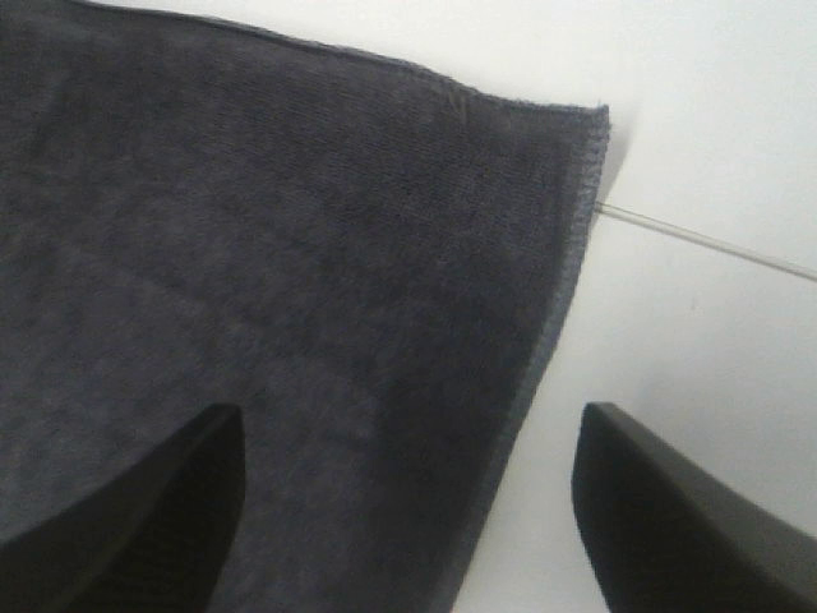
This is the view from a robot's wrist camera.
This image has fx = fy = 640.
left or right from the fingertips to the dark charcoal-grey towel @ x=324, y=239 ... Left.
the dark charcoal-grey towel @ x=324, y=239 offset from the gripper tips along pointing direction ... 0.09 m.
